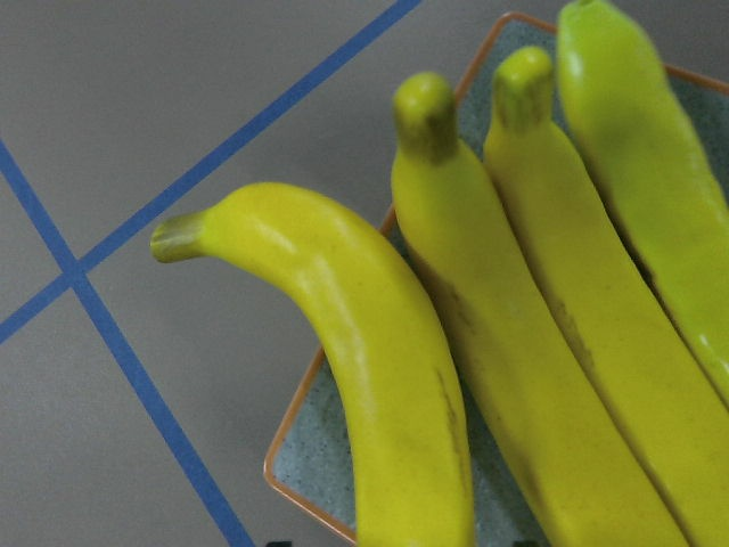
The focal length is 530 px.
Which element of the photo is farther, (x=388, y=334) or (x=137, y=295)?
(x=137, y=295)

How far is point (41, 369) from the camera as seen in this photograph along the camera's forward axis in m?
0.284

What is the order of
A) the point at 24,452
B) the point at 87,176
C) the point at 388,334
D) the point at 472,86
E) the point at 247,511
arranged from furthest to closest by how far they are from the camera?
1. the point at 87,176
2. the point at 24,452
3. the point at 247,511
4. the point at 472,86
5. the point at 388,334

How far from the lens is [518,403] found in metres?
0.168

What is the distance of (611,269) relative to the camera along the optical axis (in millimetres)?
174

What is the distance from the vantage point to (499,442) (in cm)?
17.3

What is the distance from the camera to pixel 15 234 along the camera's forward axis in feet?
0.999

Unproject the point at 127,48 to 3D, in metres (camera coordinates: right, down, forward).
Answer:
(-0.144, -0.137, 0.319)

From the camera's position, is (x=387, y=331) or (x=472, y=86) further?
(x=472, y=86)

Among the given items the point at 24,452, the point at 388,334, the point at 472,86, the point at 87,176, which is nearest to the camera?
the point at 388,334

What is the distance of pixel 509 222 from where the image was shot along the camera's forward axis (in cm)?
17.8

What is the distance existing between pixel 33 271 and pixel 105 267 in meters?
0.045

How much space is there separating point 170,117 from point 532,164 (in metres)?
0.221

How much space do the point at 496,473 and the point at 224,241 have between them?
126 mm

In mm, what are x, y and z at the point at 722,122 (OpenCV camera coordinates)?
(136, -58, 200)

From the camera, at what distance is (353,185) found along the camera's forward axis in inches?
10.90

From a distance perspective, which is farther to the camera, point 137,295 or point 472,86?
point 137,295

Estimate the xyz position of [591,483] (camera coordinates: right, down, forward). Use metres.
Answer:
(0.069, 0.064, 0.161)

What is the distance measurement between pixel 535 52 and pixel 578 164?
0.153 ft

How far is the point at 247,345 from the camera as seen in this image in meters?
0.268

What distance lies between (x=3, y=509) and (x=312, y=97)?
27.1 centimetres

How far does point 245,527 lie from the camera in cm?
25.0

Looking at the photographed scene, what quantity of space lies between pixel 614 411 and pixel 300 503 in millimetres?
111
